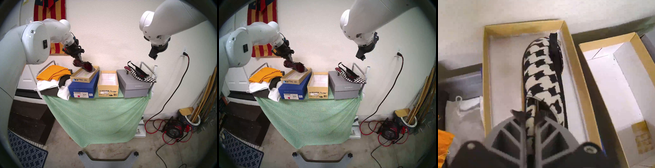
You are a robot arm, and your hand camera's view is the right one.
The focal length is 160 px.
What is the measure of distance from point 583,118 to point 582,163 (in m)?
0.187

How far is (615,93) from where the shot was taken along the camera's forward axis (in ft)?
1.268

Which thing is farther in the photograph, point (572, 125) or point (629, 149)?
point (629, 149)

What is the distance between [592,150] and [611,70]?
0.356 meters

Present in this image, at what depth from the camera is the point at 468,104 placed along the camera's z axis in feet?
1.070

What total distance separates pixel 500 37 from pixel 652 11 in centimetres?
40.8

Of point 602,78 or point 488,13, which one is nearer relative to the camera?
point 488,13

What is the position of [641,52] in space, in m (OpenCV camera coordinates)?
(0.209, -0.067, 0.332)

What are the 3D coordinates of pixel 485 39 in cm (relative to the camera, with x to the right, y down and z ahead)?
(-10.3, -7.6, 25.3)

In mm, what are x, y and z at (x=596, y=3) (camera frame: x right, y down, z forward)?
(98, -154, 289)

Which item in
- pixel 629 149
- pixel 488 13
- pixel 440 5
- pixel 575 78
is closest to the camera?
pixel 440 5

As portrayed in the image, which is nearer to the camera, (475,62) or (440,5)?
(440,5)

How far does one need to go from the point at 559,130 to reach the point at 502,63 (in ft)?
0.651

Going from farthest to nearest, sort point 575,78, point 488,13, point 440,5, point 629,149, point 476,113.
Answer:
point 629,149, point 476,113, point 575,78, point 488,13, point 440,5

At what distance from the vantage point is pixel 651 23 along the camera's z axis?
46.8cm

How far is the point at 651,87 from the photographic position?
1.101 feet

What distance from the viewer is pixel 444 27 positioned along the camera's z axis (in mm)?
219

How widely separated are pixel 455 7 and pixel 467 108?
214 millimetres

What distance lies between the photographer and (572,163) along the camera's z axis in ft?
0.237

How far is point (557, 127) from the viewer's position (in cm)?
10.2

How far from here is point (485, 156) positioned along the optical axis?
2.81 inches

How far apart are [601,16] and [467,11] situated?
282 millimetres

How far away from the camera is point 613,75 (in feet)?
1.305
